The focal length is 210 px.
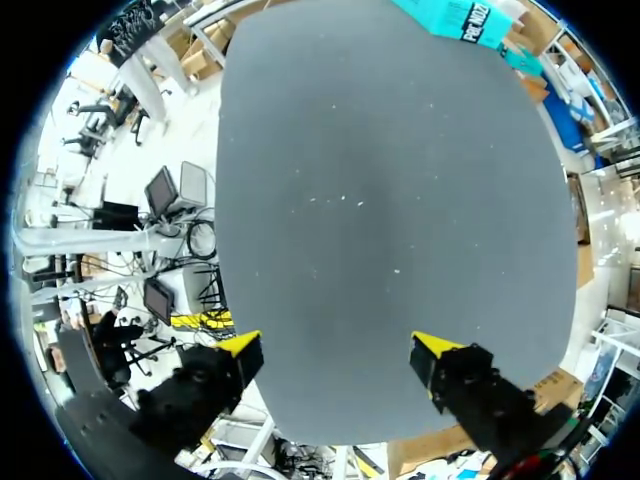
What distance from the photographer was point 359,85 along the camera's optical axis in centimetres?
25.4

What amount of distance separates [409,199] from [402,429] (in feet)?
1.256

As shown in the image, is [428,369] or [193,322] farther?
[193,322]

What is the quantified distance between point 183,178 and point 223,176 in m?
0.821

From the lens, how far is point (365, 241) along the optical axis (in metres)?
0.260

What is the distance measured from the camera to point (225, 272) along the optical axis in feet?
0.930

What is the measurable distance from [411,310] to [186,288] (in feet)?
3.132

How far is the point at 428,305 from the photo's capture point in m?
0.254

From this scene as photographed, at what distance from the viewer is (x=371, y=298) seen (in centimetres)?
26.2

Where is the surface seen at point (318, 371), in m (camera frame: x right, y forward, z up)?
(-0.022, 0.272, -0.169)

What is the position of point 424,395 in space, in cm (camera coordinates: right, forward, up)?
(14.5, 25.7, -22.3)

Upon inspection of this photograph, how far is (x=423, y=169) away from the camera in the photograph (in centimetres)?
24.9

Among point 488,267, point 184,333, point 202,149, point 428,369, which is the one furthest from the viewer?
point 184,333

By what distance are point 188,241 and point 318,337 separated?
3.465 feet

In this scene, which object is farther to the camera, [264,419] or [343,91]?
[264,419]

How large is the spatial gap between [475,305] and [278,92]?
18.10 inches

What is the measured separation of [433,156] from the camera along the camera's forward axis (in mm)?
247

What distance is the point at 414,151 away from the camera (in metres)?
0.249

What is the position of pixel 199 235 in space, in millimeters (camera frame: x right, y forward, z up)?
(-746, 993, 112)

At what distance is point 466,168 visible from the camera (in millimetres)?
241

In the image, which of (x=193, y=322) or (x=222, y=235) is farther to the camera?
(x=193, y=322)

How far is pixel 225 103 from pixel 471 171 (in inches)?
17.32

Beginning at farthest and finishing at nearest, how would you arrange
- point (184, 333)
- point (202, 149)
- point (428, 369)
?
point (184, 333) → point (202, 149) → point (428, 369)
